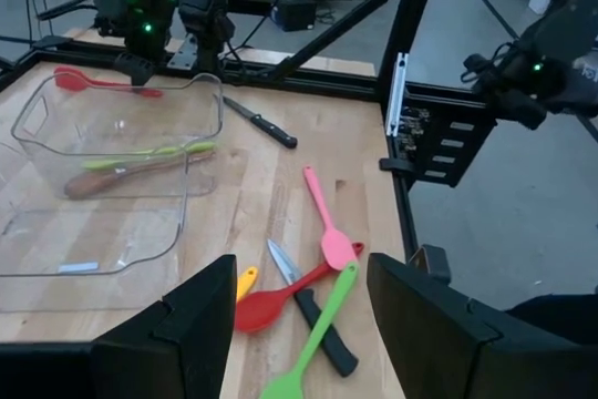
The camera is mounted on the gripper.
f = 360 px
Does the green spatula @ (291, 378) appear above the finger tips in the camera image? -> no
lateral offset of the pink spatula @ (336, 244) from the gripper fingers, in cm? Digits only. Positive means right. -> 7.6
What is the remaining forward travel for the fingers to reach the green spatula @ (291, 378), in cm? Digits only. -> 16.8
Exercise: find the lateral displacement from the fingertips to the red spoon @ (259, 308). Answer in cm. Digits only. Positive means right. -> -1.8
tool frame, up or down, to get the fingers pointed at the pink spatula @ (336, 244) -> down
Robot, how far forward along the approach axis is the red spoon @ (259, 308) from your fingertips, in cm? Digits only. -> 22.9
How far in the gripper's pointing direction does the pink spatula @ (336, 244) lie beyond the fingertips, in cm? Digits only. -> 30.7
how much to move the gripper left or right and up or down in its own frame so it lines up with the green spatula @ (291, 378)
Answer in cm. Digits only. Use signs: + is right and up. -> (1.4, -21.9)
